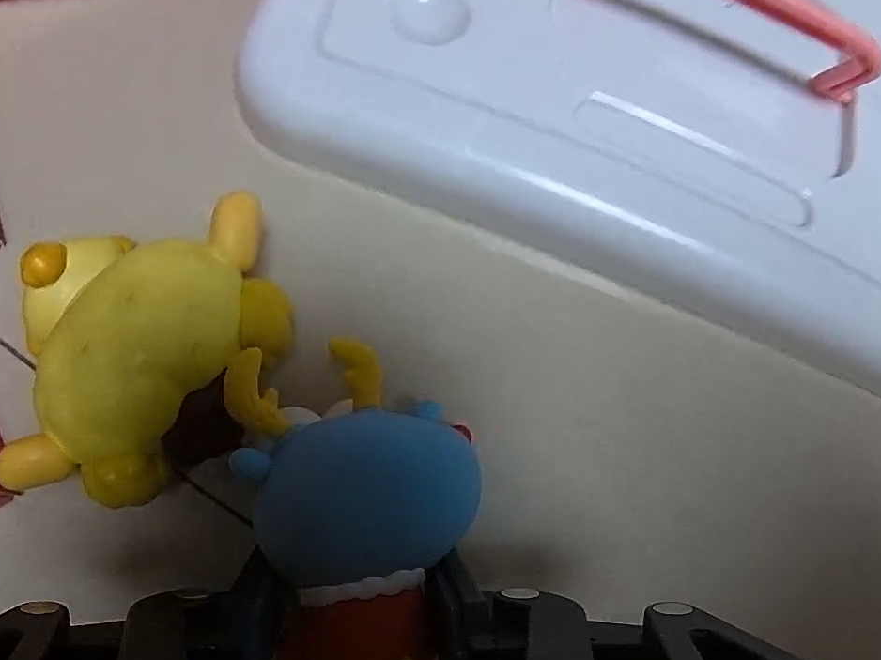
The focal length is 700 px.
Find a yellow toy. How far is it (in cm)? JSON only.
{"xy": [131, 329], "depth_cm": 14.3}
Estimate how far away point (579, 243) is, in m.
0.180
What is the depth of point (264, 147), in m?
0.196
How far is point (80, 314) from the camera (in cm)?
14.5
